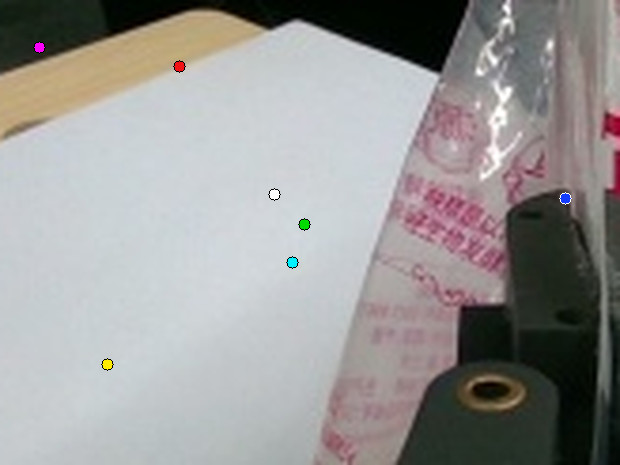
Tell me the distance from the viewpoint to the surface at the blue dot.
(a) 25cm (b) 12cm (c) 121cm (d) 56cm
b
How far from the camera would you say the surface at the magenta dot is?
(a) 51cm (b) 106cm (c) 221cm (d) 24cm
c
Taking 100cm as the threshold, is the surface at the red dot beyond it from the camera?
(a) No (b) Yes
a
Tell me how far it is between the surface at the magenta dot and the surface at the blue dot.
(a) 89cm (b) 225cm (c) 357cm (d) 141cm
b
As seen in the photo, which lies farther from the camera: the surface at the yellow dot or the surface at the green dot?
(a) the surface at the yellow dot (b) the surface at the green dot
b
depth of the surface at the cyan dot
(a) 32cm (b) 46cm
b
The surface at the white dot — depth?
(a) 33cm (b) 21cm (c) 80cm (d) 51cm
d
